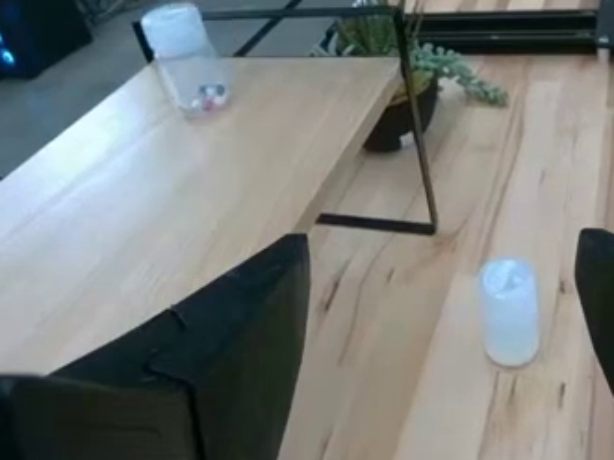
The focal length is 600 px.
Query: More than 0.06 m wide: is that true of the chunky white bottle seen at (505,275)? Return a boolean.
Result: False
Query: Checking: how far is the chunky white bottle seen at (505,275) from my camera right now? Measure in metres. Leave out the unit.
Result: 0.336
